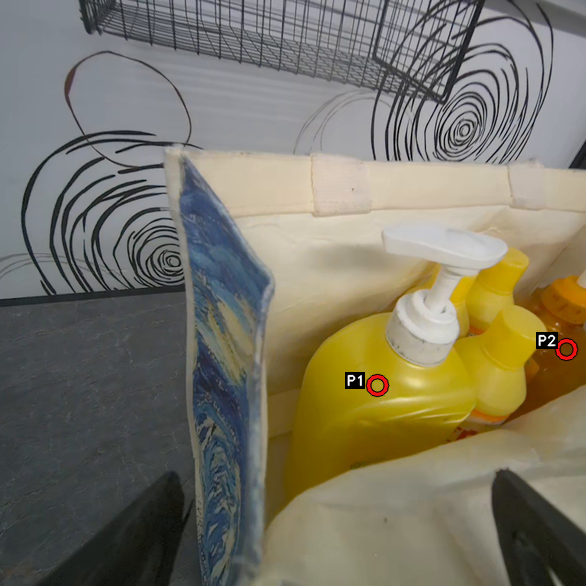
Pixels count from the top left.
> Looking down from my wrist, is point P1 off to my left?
No.
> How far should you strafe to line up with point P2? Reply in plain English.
Compared with the fingertips, point P2 sits off to the side by 0.191 m right.
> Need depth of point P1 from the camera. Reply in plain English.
The depth at point P1 is 0.172 m.
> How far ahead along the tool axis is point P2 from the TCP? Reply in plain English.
Ignoring sideways offset, point P2 is ahead of the fingertips along the approach axis by 0.161 m.
